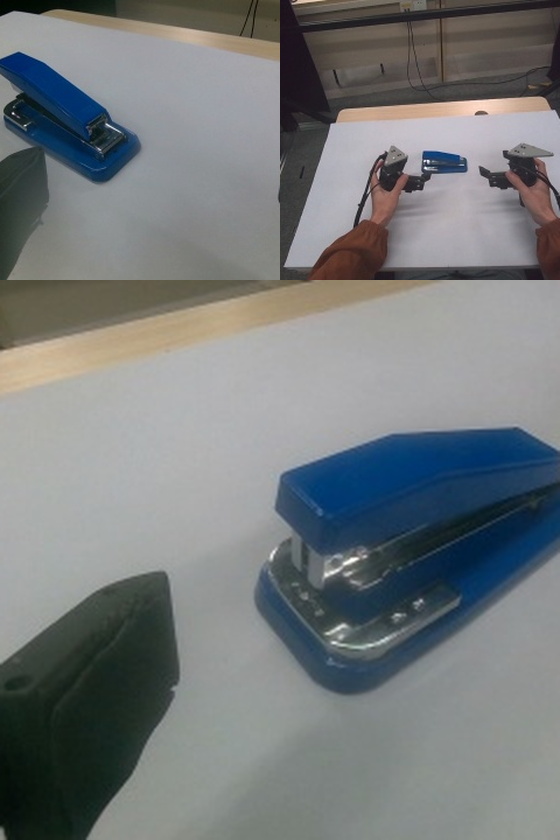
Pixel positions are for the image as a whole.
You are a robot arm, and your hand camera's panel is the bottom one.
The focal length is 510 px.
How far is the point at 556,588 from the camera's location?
17.4 cm

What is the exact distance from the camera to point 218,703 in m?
0.152

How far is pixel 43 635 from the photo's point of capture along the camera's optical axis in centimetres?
7.4

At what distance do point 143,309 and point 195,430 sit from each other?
1.322m

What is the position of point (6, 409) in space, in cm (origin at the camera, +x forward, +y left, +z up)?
(26.3, 13.0, 7.2)

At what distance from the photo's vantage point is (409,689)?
0.151 metres

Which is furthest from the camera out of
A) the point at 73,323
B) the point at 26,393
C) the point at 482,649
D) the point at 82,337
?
the point at 73,323

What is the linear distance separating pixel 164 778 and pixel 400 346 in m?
0.277

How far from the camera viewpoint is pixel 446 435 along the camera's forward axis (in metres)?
0.156

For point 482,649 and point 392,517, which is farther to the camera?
point 482,649

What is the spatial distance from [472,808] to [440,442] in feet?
0.342

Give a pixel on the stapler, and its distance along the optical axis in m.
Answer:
[418,549], 0.157 m

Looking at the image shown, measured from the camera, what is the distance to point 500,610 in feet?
0.557

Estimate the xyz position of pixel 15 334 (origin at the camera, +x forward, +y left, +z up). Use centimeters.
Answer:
(126.1, 60.3, 52.0)

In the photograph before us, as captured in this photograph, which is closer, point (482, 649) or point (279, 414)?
point (482, 649)

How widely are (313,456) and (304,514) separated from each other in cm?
11.2

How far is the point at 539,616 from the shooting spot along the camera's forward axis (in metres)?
0.167

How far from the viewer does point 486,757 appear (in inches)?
5.33
